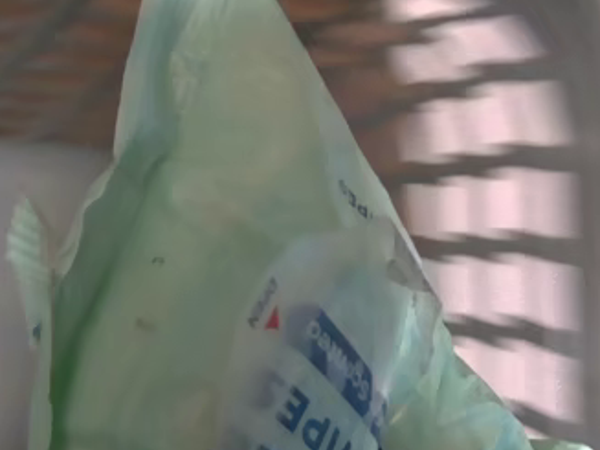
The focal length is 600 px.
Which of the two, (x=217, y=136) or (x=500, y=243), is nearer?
(x=217, y=136)

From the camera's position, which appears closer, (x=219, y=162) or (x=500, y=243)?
(x=219, y=162)

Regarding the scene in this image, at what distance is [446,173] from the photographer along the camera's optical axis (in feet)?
0.82

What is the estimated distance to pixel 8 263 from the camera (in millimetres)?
282

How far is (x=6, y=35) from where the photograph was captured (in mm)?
173

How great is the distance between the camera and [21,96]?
224 millimetres

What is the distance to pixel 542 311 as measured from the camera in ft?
0.74

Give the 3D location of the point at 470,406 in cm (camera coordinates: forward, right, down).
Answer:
(11.1, 3.2, 3.4)

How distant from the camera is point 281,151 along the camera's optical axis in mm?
95

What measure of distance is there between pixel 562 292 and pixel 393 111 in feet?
0.33

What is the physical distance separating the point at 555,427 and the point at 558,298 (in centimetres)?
5.0

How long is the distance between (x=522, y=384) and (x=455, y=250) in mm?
60

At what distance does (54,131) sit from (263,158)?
0.679 feet

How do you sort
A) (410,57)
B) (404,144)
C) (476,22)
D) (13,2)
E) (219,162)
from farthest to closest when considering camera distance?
(404,144) > (410,57) > (476,22) > (13,2) > (219,162)

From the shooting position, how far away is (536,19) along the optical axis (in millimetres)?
195

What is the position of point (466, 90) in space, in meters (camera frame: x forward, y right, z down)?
(0.232, 0.064, -0.051)

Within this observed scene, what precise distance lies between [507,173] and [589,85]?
0.04m

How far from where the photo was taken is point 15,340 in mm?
281

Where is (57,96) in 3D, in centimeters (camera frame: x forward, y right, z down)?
(22.8, -9.2, -4.9)

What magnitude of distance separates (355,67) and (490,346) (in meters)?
0.12

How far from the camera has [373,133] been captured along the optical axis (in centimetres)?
26.6

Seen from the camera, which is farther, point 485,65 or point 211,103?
point 485,65

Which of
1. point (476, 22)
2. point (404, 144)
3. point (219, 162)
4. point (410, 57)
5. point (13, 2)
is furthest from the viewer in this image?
point (404, 144)
